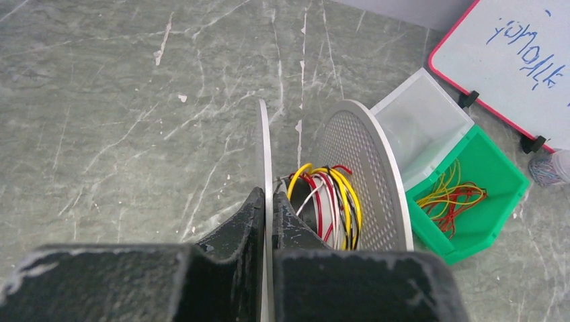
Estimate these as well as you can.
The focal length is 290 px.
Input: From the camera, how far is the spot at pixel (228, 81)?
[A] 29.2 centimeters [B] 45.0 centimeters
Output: [B] 45.0 centimeters
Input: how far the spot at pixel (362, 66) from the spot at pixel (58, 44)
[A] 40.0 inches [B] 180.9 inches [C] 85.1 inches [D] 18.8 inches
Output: [D] 18.8 inches
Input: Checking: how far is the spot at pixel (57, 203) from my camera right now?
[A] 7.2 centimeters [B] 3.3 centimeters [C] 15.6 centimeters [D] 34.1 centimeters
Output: [D] 34.1 centimeters
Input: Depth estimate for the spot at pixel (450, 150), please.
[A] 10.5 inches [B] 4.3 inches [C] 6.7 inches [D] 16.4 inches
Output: [D] 16.4 inches
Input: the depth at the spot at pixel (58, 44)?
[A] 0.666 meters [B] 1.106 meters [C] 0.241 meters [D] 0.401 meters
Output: [D] 0.401 meters
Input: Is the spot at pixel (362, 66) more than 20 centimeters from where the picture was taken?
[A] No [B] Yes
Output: [B] Yes
